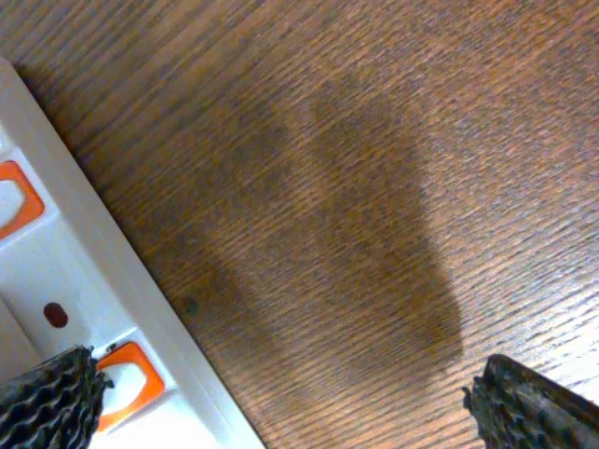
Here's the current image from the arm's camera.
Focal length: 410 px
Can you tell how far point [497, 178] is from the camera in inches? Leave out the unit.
4.0
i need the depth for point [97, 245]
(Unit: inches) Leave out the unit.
4.1
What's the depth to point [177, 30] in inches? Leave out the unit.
4.3
